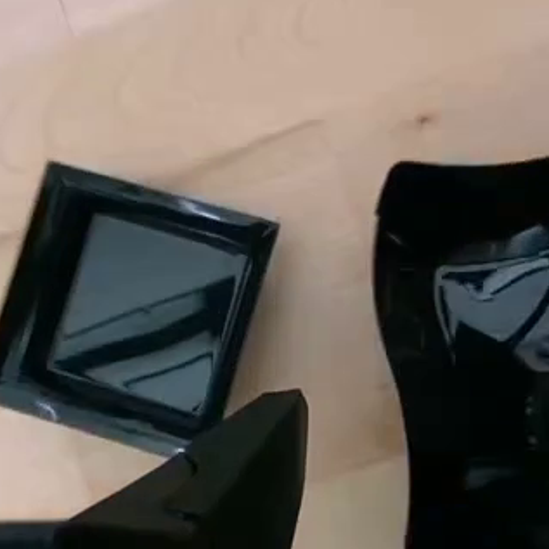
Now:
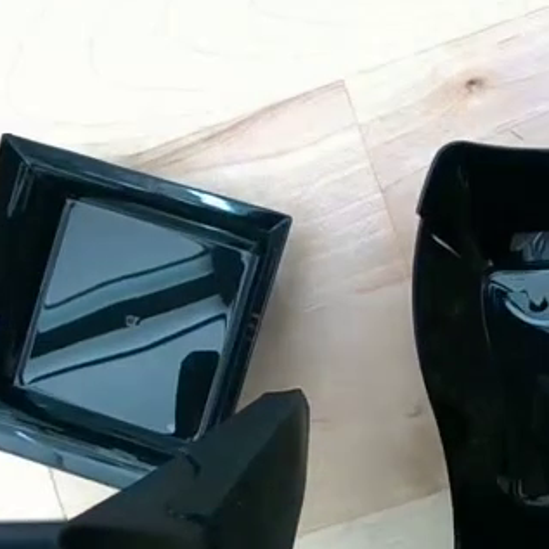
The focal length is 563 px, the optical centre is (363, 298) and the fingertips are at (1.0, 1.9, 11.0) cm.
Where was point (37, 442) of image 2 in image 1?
[65, 413]
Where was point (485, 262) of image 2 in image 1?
[437, 260]
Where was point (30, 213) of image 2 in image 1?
[64, 225]
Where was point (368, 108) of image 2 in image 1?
[342, 140]
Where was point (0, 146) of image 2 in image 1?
[46, 170]
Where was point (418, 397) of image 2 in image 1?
[384, 373]
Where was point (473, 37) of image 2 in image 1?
[424, 83]
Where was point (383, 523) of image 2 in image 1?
[354, 482]
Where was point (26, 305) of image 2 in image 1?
[59, 301]
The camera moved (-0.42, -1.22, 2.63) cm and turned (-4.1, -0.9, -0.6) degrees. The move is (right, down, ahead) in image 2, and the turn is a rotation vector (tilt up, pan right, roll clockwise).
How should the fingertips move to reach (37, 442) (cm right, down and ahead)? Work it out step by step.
Match in image 1: (65, 413)
Lens distortion: small
With the camera's turn undone = (65, 413) rotated by (4.1, 0.9, 0.6) degrees = (79, 368)
Parallax in y = 368 - 442 = -74 px
Pixels from centre = 368 - 298 = 70 px
Depth = (focal length · move down - pixels from centre · move ahead) / parallax = (563 · (-1.22) - 70 · 2.63) / (-74) = (-686.86 - 184.1) / (-74) = -870.96 / (-74) = 11.8 cm
Right of the camera = (x - centre x) · depth / focal length = (37 - 363) · 11.8 / 563 = -6.8 cm
Down from the camera = (y - centre y) · depth / focal length = (442 - 298) · 11.8 / 563 = 3.0 cm
From the fingertips = (right, down, depth) - fingertips = (-6.8, 3.0, 11.8) - (1.0, 1.9, 11.0) = (-7.8, 1.1, 0.8) cm
Between the fingers? no
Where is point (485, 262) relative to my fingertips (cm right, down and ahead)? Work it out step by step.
Match in image 1: (437, 260)
Lens distortion: small
With the camera's turn undone = (437, 260) rotated by (4.1, 0.9, 0.6) degrees = (447, 220)
Parallax in y = 220 - 262 = -42 px
Pixels from centre = 220 - 298 = -78 px
Depth = (focal length · move down - pixels from centre · move ahead) / parallax = (563 · (-1.22) - (-78) · 2.63) / (-42) = (-686.86 - (-205.14)) / (-42) = -481.72 / (-42) = 11.5 cm
Right of the camera = (x - centre x) · depth / focal length = (485 - 363) · 11.5 / 563 = 2.5 cm
Down from the camera = (y - centre y) · depth / focal length = (262 - 298) · 11.5 / 563 = -0.7 cm
From the fingertips = (right, down, depth) - fingertips = (2.5, -0.7, 11.5) - (1.0, 1.9, 11.0) = (1.5, -2.6, 0.5) cm
Between the fingers? no
